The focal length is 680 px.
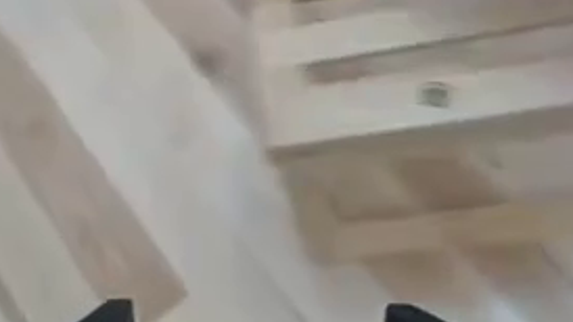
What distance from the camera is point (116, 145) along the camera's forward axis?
429 mm

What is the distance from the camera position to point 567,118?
23.2cm

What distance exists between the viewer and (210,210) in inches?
15.94

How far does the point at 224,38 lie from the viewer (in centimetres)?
44.7

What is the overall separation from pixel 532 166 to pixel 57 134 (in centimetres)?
28.9

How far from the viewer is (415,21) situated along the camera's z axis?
240 millimetres

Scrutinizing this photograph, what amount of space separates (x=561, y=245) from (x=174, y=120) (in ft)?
0.765

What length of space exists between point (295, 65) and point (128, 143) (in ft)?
0.709

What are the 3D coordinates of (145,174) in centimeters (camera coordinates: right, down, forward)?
(-8.9, 0.9, 41.8)

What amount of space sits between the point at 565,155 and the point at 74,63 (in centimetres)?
30.9

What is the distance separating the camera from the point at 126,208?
41.2 centimetres

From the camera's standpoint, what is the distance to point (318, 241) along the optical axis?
38.9 cm

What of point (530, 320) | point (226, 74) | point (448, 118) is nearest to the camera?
point (448, 118)

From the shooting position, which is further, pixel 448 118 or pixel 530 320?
pixel 530 320

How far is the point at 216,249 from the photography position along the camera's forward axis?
1.295 feet

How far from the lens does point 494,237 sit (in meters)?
0.378

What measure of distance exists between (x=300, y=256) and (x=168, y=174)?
0.097 meters

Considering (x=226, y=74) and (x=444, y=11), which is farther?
(x=226, y=74)

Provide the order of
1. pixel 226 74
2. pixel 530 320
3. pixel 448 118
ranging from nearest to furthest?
pixel 448 118 < pixel 530 320 < pixel 226 74

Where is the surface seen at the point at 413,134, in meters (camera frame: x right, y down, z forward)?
(0.041, -0.008, 0.232)

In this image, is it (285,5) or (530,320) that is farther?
(530,320)

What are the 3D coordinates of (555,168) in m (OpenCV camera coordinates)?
(0.144, 0.005, 0.389)

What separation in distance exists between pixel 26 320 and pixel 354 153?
25.7 centimetres
